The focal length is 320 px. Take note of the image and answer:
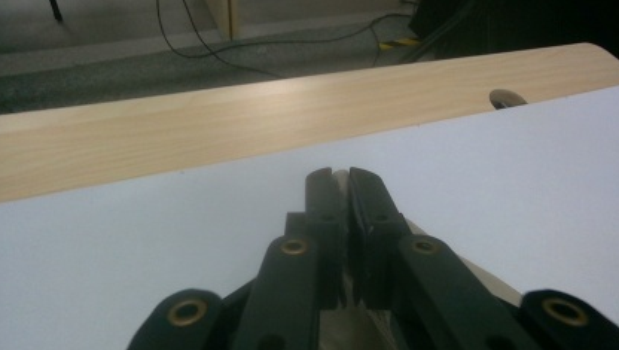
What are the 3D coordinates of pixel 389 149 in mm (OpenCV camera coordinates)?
(66, -21, 265)

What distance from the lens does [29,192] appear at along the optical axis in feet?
0.739

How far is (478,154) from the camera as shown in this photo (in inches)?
10.93

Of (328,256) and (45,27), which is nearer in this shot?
(328,256)

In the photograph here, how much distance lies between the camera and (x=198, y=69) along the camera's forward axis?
1.242 m

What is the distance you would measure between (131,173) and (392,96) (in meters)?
0.256

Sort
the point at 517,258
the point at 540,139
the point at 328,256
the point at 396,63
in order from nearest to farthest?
the point at 328,256 < the point at 517,258 < the point at 540,139 < the point at 396,63

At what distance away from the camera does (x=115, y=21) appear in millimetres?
1320

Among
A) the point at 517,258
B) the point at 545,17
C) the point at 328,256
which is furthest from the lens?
the point at 545,17

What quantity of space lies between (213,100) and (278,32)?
1.299m

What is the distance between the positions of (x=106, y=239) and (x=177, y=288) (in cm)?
5.4

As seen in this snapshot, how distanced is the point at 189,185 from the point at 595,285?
0.941ft

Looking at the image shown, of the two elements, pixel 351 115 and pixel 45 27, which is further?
pixel 45 27

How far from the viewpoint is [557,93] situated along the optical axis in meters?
0.388

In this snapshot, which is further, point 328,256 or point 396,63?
point 396,63

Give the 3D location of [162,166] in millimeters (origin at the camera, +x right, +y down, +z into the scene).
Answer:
(-115, -7, 253)

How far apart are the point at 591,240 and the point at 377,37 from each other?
1.504m

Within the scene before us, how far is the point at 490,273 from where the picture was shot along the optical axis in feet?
0.698

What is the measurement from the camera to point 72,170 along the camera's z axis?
23.9 cm

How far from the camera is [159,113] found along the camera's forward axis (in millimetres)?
280

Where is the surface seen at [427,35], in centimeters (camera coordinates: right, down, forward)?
(53.4, -63.1, 144.7)

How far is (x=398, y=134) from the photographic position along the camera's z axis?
0.907 ft

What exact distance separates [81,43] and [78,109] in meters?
1.252
